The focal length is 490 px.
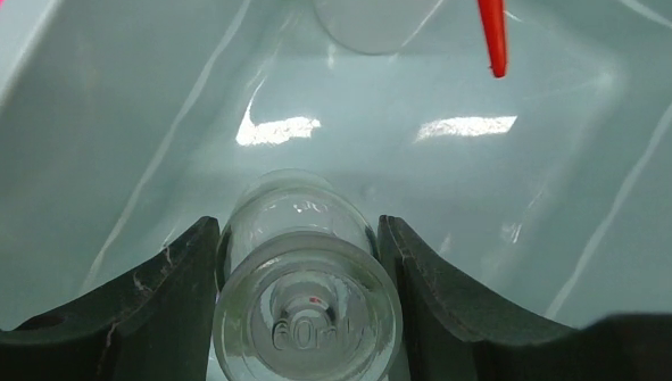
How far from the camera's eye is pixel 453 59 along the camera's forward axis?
24.1 cm

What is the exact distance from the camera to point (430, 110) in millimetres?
243

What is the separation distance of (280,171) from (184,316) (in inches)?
5.85

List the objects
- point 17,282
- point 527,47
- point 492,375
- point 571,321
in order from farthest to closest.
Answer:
1. point 527,47
2. point 571,321
3. point 17,282
4. point 492,375

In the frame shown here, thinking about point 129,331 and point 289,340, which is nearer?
point 129,331

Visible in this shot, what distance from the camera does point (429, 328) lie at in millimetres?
80

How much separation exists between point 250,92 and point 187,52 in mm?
63

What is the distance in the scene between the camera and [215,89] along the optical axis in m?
0.219

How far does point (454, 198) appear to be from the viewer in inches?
9.73

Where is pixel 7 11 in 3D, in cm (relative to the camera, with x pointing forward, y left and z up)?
(9.8, 6.8, 3.7)

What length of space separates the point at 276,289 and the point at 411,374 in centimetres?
3.1

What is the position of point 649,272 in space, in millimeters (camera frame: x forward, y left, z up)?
(181, -114, -30)

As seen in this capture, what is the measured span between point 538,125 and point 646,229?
73 millimetres

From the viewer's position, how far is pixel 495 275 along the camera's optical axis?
252 millimetres

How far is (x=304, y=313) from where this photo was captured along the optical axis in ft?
0.335

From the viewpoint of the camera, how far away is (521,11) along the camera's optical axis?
235 millimetres

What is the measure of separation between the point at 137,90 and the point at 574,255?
0.195 m

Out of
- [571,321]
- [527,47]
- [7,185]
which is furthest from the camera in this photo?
[527,47]

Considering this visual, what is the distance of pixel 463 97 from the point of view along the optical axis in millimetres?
243

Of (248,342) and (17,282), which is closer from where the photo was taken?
(248,342)

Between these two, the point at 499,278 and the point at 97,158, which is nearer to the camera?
the point at 97,158

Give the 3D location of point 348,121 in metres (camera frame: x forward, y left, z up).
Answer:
(0.242, -0.006, 0.034)

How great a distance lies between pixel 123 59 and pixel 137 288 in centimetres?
7.6
